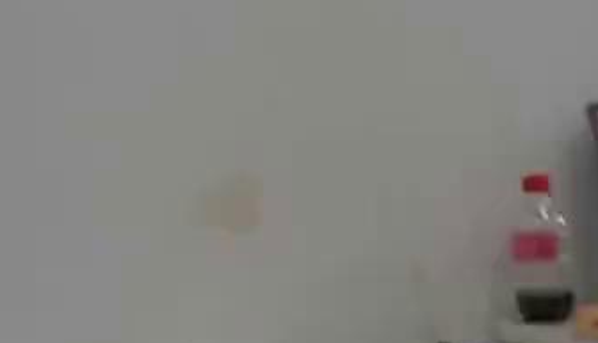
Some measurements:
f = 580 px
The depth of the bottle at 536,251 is 64.5 centimetres.
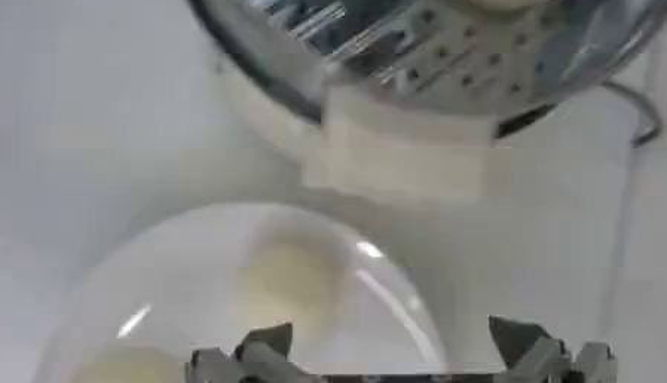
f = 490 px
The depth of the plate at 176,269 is 38.0 centimetres.
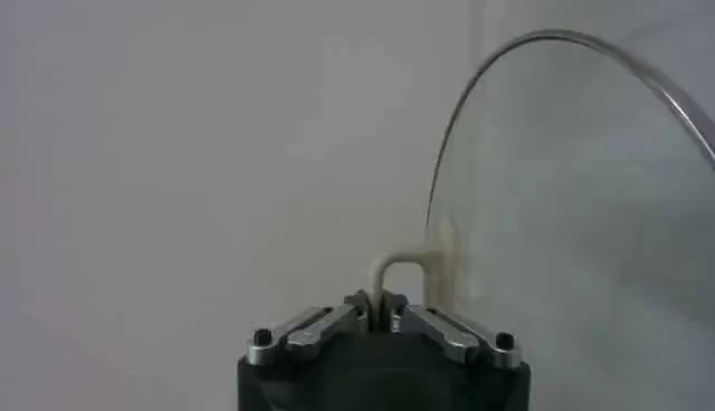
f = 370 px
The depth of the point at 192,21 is 50.6 centimetres.
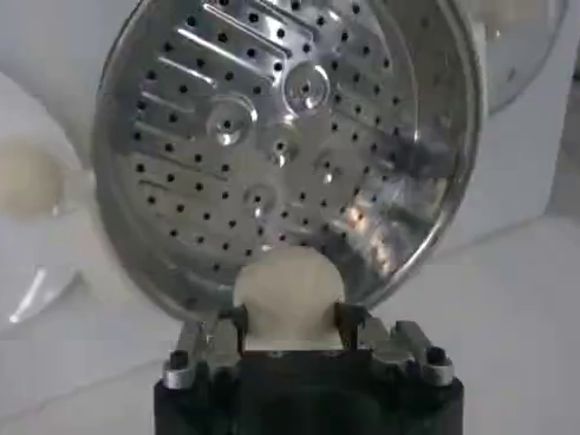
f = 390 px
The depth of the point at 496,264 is 62.0 centimetres.
